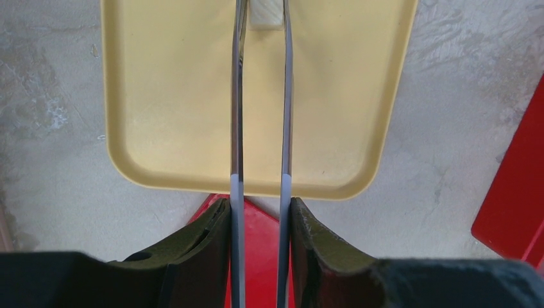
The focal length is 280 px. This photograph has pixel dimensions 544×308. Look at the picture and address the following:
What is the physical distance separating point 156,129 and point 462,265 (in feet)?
0.73

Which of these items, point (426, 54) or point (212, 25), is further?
point (426, 54)

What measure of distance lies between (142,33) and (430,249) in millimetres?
336

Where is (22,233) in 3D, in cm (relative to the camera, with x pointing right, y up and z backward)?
(-21.6, -6.5, -23.3)

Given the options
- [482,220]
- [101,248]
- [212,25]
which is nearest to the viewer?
[212,25]

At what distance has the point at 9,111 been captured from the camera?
20.5 cm

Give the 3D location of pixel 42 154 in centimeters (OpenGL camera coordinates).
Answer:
(-18.6, 0.1, -21.7)

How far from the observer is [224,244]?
11.6 centimetres

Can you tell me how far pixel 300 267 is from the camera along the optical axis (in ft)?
0.31

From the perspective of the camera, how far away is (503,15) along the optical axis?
0.23 meters

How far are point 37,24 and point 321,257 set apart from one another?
0.807 ft

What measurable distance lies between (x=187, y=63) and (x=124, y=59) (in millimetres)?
45

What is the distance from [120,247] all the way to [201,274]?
0.21 meters

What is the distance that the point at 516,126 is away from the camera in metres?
0.26

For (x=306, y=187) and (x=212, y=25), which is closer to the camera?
(x=212, y=25)

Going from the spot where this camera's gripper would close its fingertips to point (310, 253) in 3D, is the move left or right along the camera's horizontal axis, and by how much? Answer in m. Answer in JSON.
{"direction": "right", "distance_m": 0.017}

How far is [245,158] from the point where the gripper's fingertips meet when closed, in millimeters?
92

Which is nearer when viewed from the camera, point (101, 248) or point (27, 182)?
point (27, 182)

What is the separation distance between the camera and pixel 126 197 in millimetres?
235

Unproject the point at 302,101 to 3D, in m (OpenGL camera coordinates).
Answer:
(0.022, 0.045, -0.227)

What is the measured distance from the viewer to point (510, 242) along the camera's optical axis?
0.25 meters

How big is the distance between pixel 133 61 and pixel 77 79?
0.04 metres

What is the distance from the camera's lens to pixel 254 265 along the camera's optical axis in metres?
0.27

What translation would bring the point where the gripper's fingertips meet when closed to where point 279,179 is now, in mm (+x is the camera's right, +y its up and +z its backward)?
(11, 5, -96)

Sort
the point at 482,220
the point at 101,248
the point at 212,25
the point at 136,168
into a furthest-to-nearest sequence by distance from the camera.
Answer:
the point at 482,220 > the point at 101,248 > the point at 136,168 > the point at 212,25

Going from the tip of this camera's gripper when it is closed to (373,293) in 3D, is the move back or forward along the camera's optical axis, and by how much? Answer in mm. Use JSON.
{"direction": "back", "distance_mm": 111}

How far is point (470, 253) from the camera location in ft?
0.98
